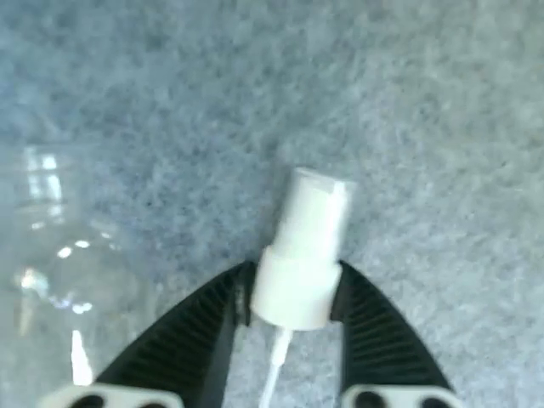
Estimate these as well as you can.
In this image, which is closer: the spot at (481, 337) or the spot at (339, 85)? the spot at (339, 85)
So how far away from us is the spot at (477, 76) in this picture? around 0.110 metres
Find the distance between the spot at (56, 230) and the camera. around 0.102 metres
